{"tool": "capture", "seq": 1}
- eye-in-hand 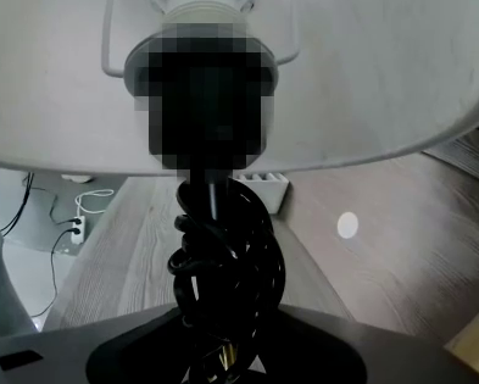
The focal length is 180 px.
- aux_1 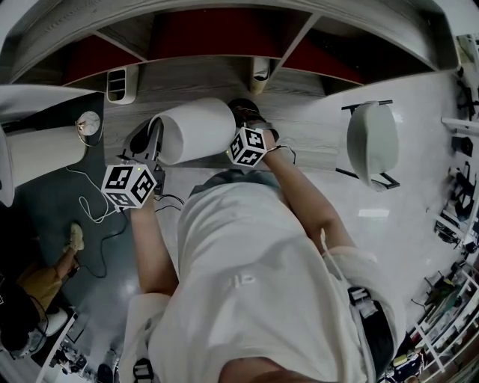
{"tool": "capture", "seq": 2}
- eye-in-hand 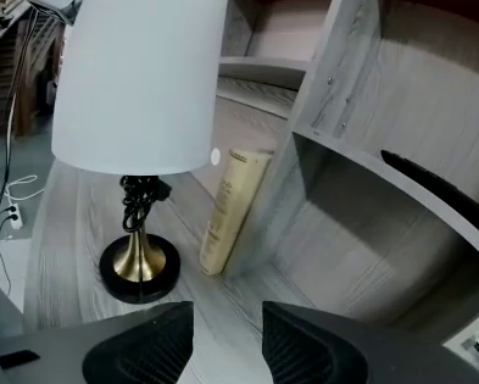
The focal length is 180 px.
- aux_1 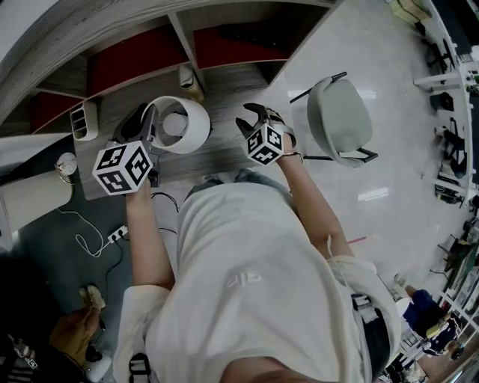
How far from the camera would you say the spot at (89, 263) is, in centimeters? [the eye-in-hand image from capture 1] ~23.9 cm.
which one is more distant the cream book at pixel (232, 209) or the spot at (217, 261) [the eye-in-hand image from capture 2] The spot at (217, 261).
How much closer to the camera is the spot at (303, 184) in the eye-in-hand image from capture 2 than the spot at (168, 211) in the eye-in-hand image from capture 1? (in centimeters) 13.5 cm.
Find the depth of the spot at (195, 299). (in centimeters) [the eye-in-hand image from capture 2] ~26.8 cm.
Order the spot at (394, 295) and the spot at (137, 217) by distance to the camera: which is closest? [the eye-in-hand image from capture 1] The spot at (394, 295).
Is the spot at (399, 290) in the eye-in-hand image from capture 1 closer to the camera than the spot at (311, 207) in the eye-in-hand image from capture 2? Yes.
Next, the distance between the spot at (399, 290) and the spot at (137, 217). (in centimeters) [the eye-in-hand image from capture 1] ~51.2 cm.
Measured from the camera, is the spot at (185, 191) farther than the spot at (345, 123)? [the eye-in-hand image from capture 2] Yes.
